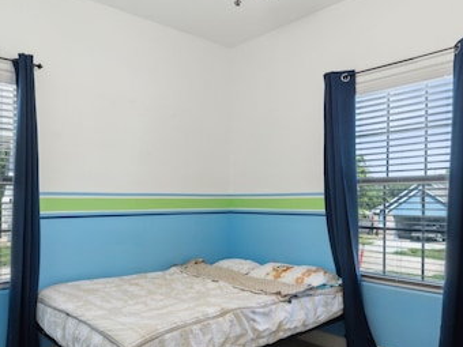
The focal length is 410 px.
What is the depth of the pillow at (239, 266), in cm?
338.3
